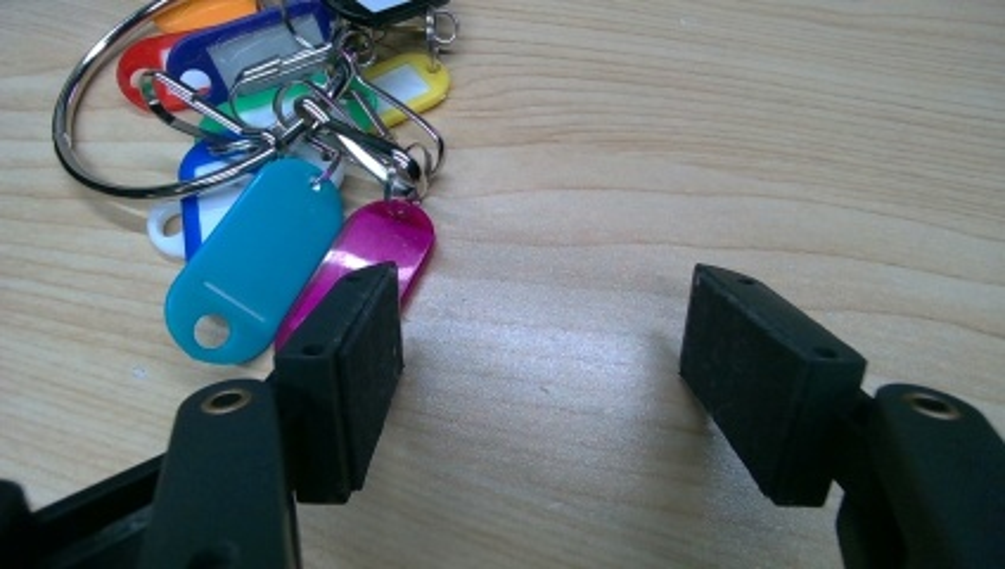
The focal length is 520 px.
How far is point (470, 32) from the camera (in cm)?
16.0
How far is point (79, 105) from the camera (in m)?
0.143
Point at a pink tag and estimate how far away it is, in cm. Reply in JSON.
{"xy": [389, 233], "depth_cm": 11.7}
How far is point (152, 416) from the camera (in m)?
0.102
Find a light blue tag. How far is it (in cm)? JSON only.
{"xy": [238, 283], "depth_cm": 10.3}
